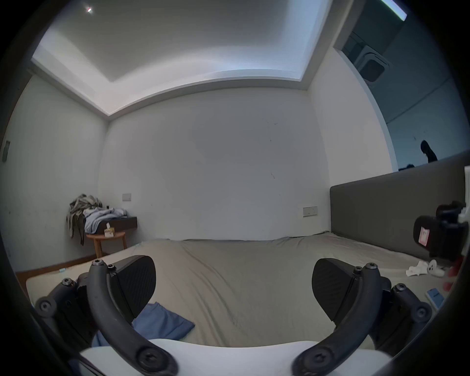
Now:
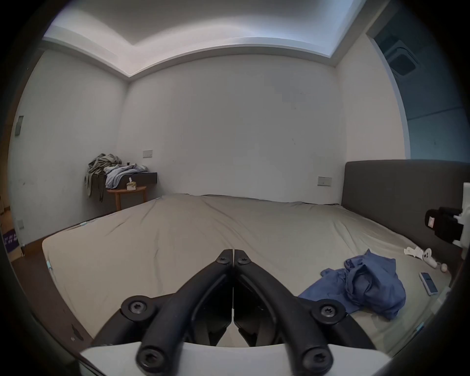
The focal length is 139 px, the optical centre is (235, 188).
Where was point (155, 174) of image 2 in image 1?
[134, 218]
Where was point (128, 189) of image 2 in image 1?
[106, 235]
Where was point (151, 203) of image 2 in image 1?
[129, 251]
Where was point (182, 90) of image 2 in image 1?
[158, 130]
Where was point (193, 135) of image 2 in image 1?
[169, 177]
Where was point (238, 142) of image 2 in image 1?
[215, 183]
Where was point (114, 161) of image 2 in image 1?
[94, 204]
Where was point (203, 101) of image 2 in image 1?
[178, 141]
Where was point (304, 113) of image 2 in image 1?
[281, 144]
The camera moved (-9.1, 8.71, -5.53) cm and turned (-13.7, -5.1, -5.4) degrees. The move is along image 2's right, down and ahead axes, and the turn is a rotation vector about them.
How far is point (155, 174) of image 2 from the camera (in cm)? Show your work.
Same point in image 1: (134, 218)
Lens distortion: too large to triangulate
Estimated depth ≈ 158.6 cm
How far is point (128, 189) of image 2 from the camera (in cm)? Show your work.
Same point in image 1: (106, 235)
Lens distortion: too large to triangulate
Estimated depth ≈ 103.1 cm
